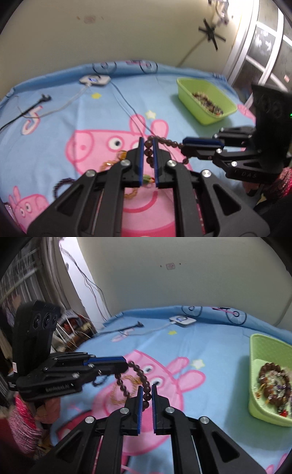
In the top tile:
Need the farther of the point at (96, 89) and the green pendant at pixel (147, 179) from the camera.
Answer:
point at (96, 89)
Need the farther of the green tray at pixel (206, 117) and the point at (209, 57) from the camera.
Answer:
point at (209, 57)
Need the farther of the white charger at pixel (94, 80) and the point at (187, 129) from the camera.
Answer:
white charger at pixel (94, 80)
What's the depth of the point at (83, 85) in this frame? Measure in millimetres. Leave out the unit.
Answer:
297
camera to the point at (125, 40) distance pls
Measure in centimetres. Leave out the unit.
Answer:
30.8
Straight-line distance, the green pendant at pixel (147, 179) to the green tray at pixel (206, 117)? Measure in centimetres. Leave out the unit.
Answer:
18.7
